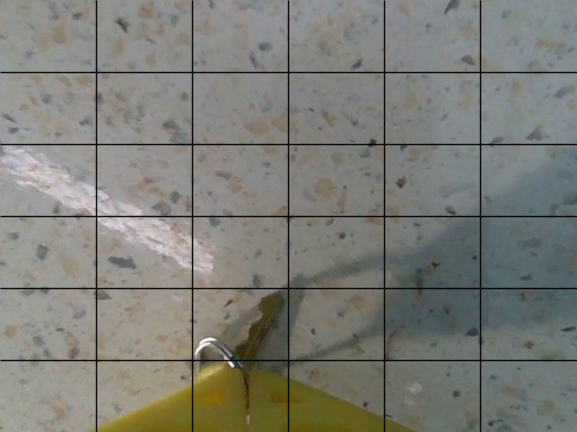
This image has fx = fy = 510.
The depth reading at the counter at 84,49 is ninety millimetres.
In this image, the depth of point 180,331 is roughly one hundred two millimetres.
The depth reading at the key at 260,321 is ninety-nine millimetres.
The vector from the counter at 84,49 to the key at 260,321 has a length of sixty-one millimetres.
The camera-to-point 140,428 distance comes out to sixty-nine millimetres.
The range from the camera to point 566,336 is ninety-three millimetres.
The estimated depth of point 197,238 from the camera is ninety-seven millimetres.
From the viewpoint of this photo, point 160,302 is one hundred one millimetres away.
